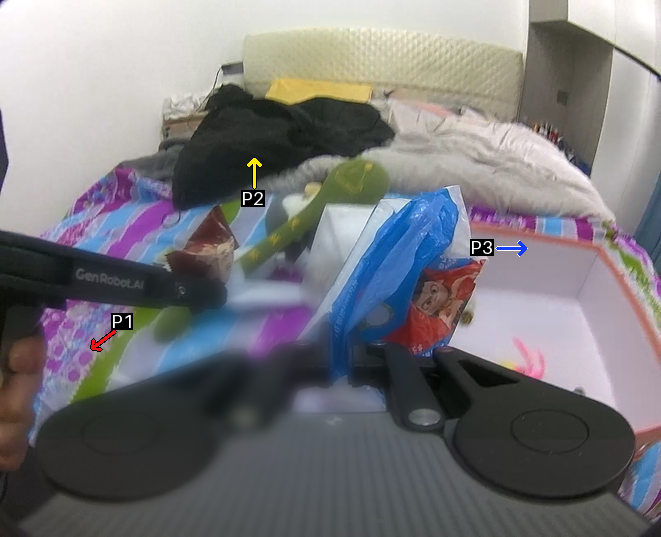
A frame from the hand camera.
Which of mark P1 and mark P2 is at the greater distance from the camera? mark P2
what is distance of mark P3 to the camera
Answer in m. approx. 0.420 m
